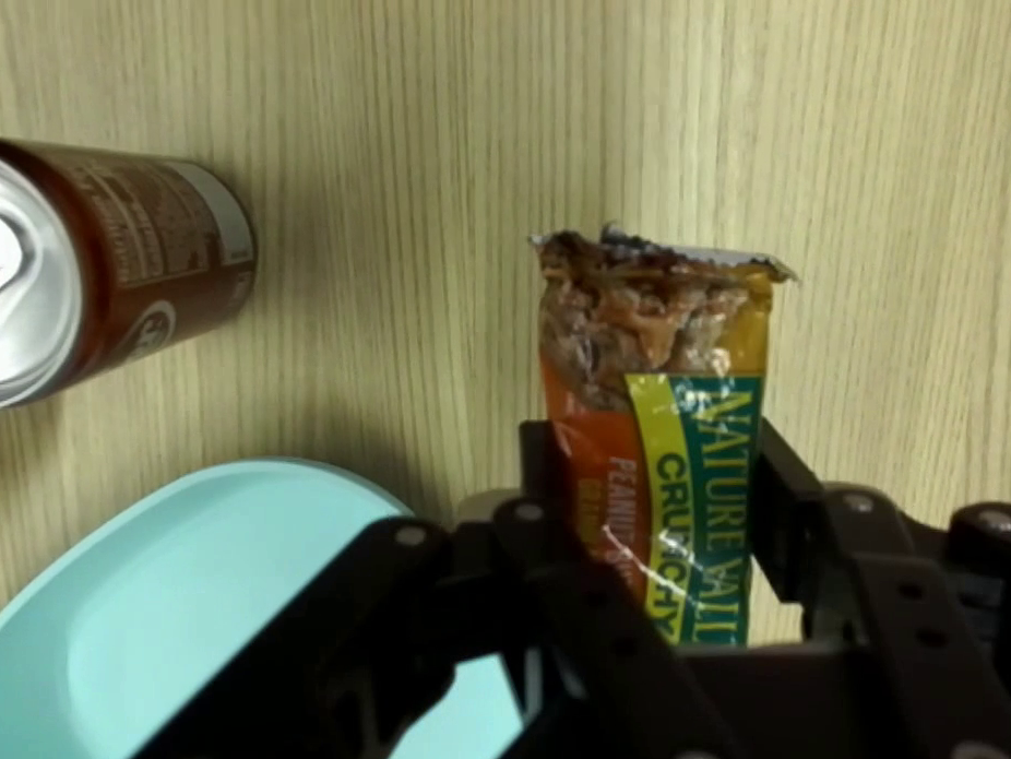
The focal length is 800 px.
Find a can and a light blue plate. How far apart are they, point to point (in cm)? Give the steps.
Can: at (30, 260), depth ≈ 15.9 cm
Light blue plate: at (97, 653), depth ≈ 29.3 cm
Difference in the image plane ≈ 13.5 cm
Depth difference = 29.3 - 15.9 = 13.4 cm
Total distance = √(difference in the image plane² + depth difference²) = √(13.5² + 13.4²) = 19.0 cm
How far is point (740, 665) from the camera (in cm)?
9.1
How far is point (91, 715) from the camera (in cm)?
29.9
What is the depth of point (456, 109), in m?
0.25
